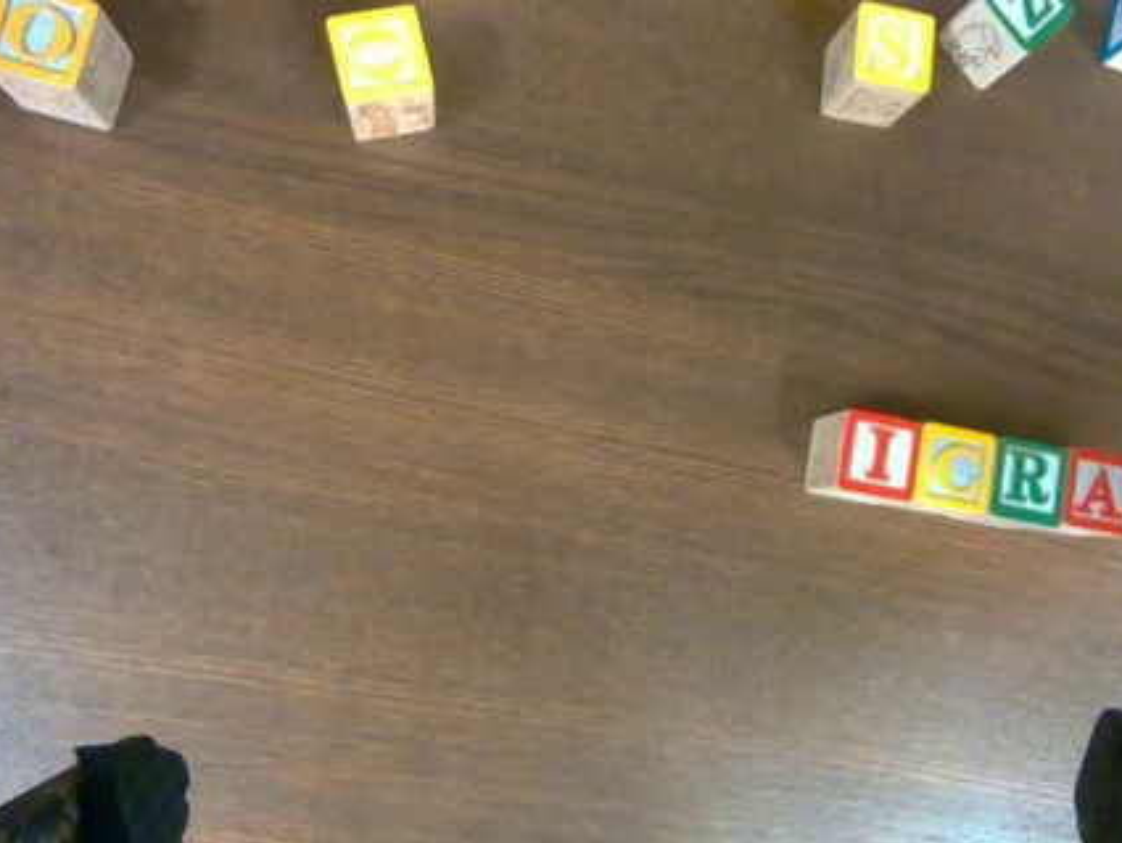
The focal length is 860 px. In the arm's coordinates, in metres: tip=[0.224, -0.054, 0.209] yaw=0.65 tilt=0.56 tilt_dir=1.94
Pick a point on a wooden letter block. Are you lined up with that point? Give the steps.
Wooden letter block: at (877, 77)
Going straight down, the gripper lands at: (497, 616)
Gap right in the picture: about 0.134 m
Gap up in the picture: about 0.200 m
Picture right, in the arm's axes = (cos(yaw), sin(yaw)) = (cos(0.65), sin(0.65)) = (0.796, 0.605)
Picture up, in the arm's axes = (-sin(yaw), cos(yaw)) = (-0.605, 0.796)
Move = gap right * picture right + gap up * picture up = 0.134 * (0.796, 0.605) + 0.200 * (-0.605, 0.796) = (-0.014, 0.240) m
Target = tip + move = (0.224, -0.054) + (-0.014, 0.240) = (0.210, 0.186) m
Length of the move = sqrt((-0.014)^2 + 0.240^2) = 0.240 m
Lined up (within 0.02 m)? 0.240 >= 0.02, so no
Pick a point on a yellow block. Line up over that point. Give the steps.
Yellow block: at (959, 450)
Going straight down, the gripper lands at: (497, 616)
Gap right in the picture: about 0.166 m
Gap up in the picture: about 0.063 m
Picture right, in the arm's axes = (cos(yaw), sin(yaw)) = (cos(0.65), sin(0.65)) = (0.796, 0.605)
Picture up, in the arm's axes = (-sin(yaw), cos(yaw)) = (-0.605, 0.796)
Move = gap right * picture right + gap up * picture up = 0.166 * (0.796, 0.605) + 0.063 * (-0.605, 0.796) = (0.094, 0.151) m
Target = tip + move = (0.224, -0.054) + (0.094, 0.151) = (0.318, 0.097) m
Length of the move = sqrt(0.094^2 + 0.151^2) = 0.178 m
Lined up already (within 0.02 m)? 0.178 >= 0.02, so no
